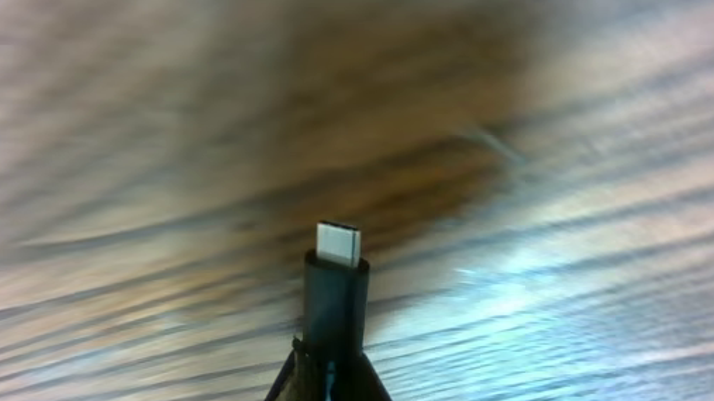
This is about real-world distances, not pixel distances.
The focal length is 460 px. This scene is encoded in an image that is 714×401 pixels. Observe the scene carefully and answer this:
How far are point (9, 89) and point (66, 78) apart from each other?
0.013 m

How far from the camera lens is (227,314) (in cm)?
10.4

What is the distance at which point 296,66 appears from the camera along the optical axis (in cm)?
8.3

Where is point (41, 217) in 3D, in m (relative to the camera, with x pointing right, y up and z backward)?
(-0.070, -0.004, -0.098)

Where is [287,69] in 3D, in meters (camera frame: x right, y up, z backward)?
(-0.013, 0.024, -0.083)

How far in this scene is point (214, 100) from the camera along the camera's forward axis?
86 millimetres

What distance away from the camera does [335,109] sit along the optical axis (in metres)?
0.085

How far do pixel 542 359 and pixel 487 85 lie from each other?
62mm

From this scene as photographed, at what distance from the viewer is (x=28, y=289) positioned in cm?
10.5

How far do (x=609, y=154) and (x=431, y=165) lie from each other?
3.2 cm

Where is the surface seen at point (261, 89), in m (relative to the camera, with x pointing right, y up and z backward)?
(-0.018, 0.021, -0.084)

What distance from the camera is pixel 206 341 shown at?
107mm

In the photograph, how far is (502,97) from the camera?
0.082 meters

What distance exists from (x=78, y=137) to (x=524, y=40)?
0.087 m

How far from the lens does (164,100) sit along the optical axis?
0.086 m

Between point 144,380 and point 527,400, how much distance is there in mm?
94

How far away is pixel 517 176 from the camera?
0.087 metres

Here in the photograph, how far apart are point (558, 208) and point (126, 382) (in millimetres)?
110

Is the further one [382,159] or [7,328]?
[7,328]

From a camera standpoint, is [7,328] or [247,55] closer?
[247,55]
